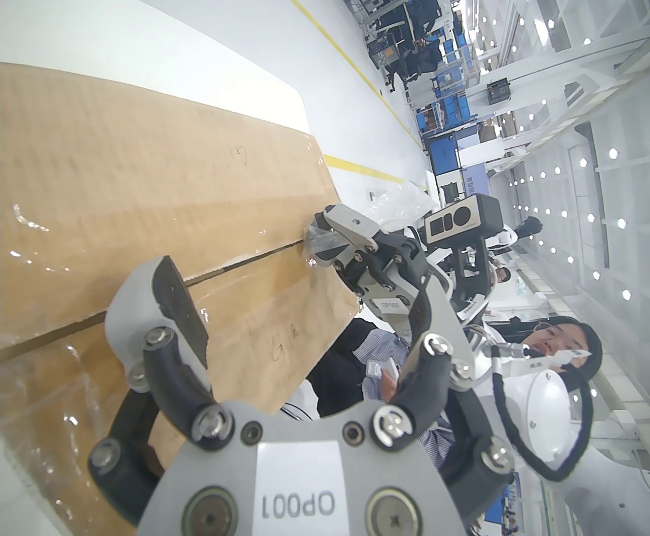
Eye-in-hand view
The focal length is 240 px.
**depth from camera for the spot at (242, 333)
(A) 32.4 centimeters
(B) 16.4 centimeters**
(B) 16.4 centimeters

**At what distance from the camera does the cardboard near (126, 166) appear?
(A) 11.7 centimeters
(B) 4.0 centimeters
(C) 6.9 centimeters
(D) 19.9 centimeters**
(A) 11.7 centimeters

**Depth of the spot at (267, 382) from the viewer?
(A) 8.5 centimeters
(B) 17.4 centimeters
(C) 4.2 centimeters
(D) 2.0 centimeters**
(B) 17.4 centimeters

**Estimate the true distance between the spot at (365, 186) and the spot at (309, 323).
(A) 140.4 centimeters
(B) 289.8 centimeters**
(B) 289.8 centimeters

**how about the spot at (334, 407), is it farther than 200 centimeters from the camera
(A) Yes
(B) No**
(B) No

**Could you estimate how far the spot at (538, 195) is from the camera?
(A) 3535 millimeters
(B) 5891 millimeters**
(B) 5891 millimeters

